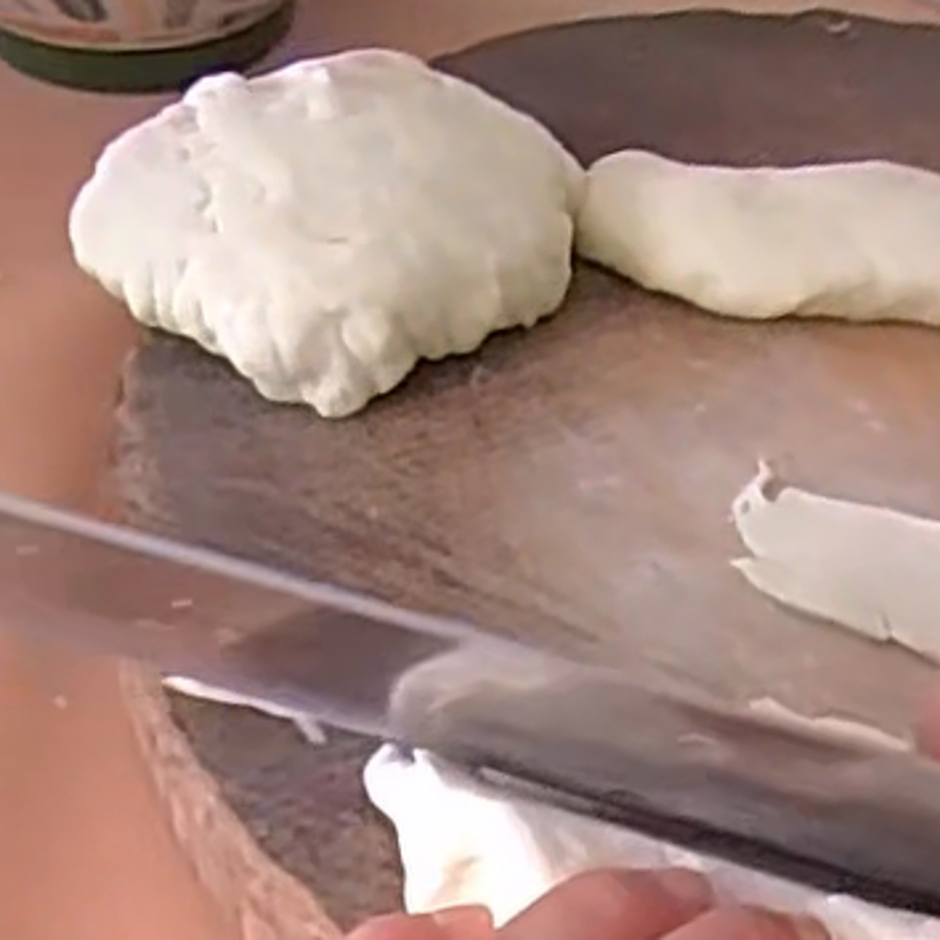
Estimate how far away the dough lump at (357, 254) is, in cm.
35.8
